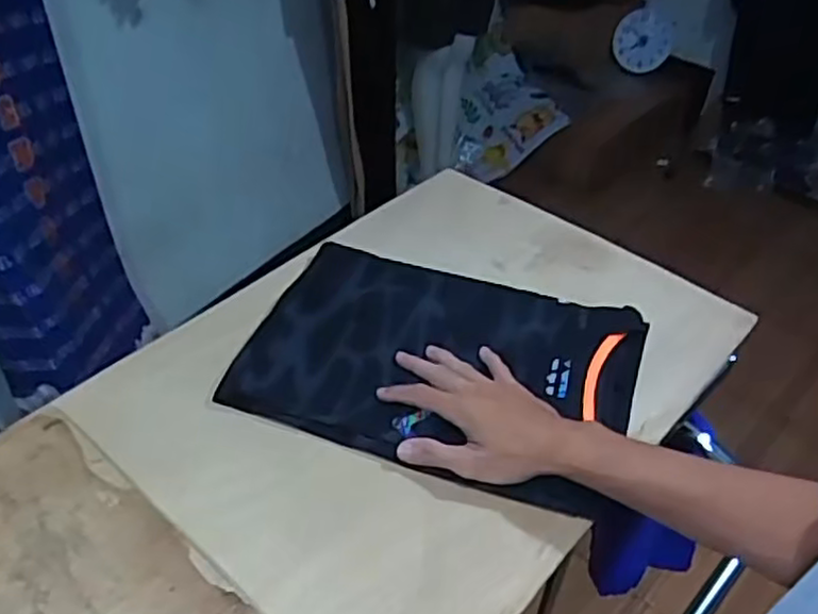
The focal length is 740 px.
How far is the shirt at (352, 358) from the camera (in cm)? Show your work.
Opposite edges: (257, 325), (627, 428)
Real span ~ 35.8 cm
Apparent span = sqrt((627 - 257)**2 + (428 - 325)**2) = 384 px
Distance from the camera = focal length * real span / apparent span = 740 * 35.8 / 384 = 69.0 cm
